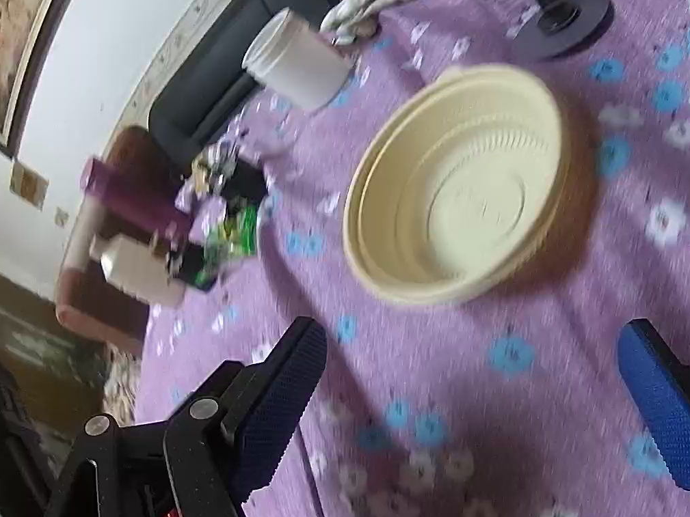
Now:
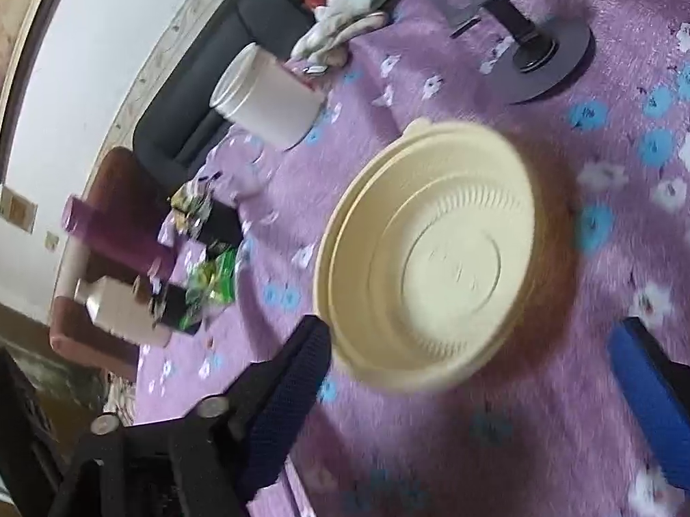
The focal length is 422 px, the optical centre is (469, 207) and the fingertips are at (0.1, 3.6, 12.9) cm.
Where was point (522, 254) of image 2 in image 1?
[545, 186]
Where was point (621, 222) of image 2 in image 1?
[637, 152]
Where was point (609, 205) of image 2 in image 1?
[627, 139]
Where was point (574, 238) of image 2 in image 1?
[595, 165]
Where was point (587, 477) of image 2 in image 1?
[608, 395]
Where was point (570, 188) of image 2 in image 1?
[591, 126]
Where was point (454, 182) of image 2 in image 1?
[481, 127]
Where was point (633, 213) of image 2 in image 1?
[648, 146]
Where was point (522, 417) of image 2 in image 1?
[543, 338]
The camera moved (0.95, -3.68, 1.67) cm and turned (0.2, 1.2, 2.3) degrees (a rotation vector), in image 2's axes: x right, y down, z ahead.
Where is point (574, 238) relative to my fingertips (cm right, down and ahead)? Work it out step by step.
In image 1: (595, 165)
Lens distortion: small
Corrected for the turn = (595, 165) rotated by (-0.2, -1.2, -2.3) degrees = (584, 162)
Shift in y = 162 - 238 = -76 px
Pixels from centre = 162 - 207 = -45 px
Depth = (focal length * move down - pixels from centre * move ahead) / shift = (422 * (-3.68) - (-45) * 1.67) / (-76) = (-1552.96 - (-75.15)) / (-76) = -1477.81 / (-76) = 19.4 cm
Right of the camera = (x - centre x) * depth / focal length = (574 - 469) * 19.4 / 422 = 4.8 cm
Down from the camera = (y - centre y) * depth / focal length = (238 - 207) * 19.4 / 422 = 1.4 cm
Offset = (right, down, depth) - fingertips = (4.8, 1.4, 19.4) - (0.1, 3.6, 12.9) = (4.7, -2.2, 6.5) cm
Would the fingertips close on that exact spot? no
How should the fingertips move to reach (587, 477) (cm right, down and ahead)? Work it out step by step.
In image 1: (608, 395)
Lens distortion: too large to triangulate
Depth ~ 14.9 cm
Right of the camera ~ 5.1 cm
Down from the camera ~ 11.6 cm
Offset = (right, down, depth) - fingertips = (5.1, 11.6, 14.9) - (0.1, 3.6, 12.9) = (5.0, 8.0, 2.0) cm
Would the fingertips close on that exact spot? no
